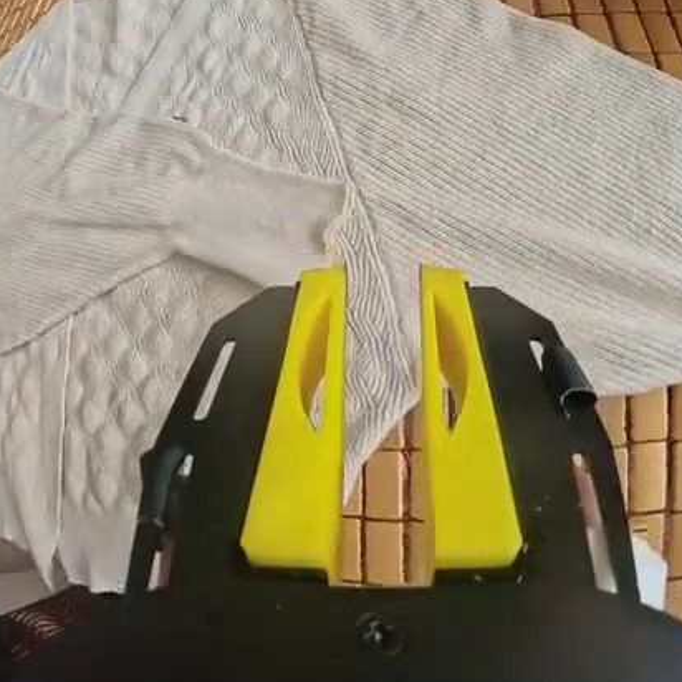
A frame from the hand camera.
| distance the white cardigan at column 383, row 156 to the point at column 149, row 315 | 0.203 m. |
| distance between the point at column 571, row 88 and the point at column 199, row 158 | 0.272 m. |
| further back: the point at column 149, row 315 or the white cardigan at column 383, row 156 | The point at column 149, row 315. |
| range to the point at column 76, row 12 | 0.404 m. |
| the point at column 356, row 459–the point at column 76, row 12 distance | 0.559 m. |
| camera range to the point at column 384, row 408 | 0.271 m. |
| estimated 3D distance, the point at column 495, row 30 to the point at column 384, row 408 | 0.263 m. |
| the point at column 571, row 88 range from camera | 0.244 m. |
